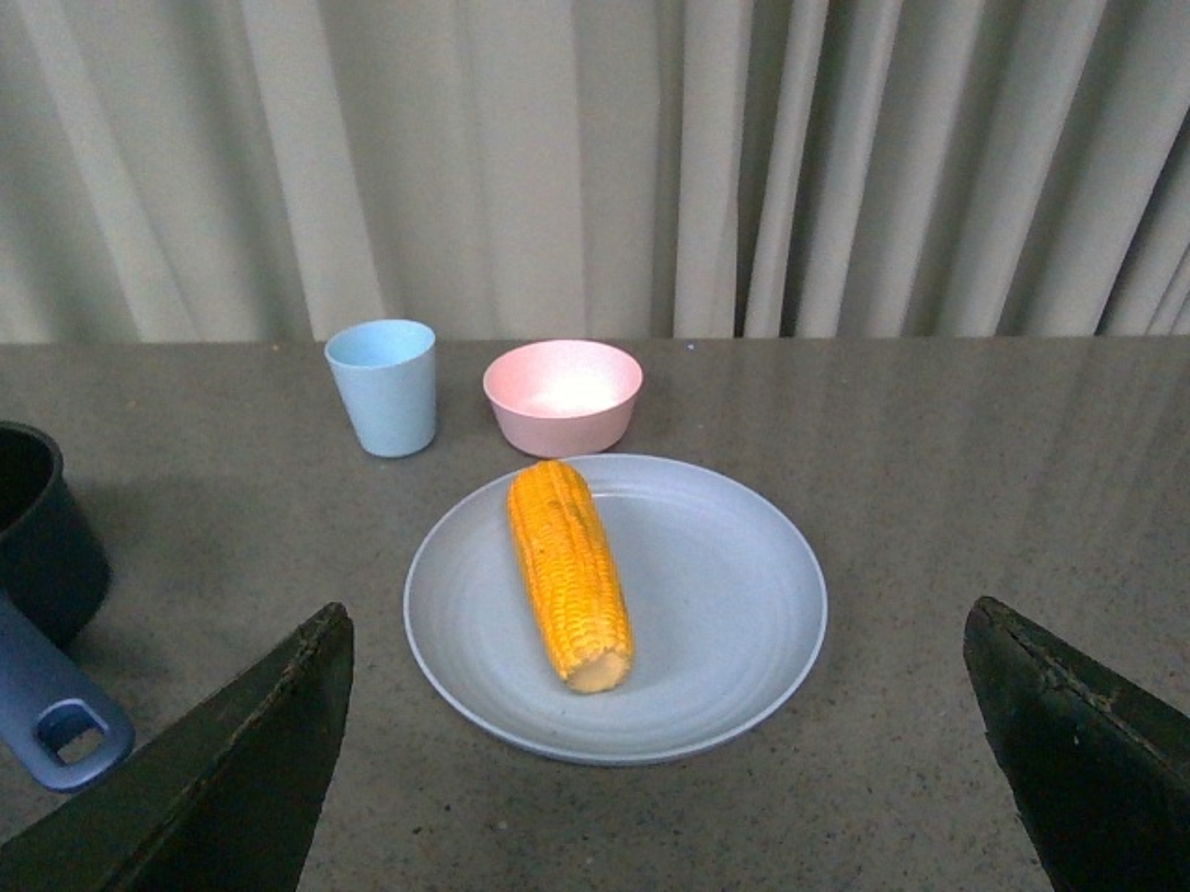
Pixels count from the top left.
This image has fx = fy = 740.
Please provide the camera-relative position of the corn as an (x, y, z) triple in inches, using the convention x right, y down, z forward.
(-0.6, 2.0, 15.0)

